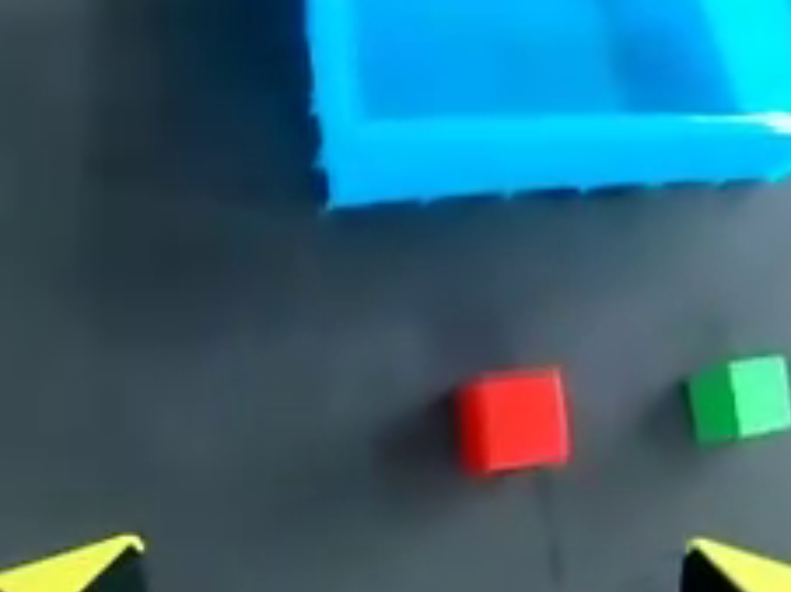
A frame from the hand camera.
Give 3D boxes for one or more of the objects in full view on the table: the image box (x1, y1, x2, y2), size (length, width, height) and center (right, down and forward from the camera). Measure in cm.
red cube: [458, 368, 570, 476]; [3.2, 3.2, 2.9]; [4.0, 4.5, 25.5] cm

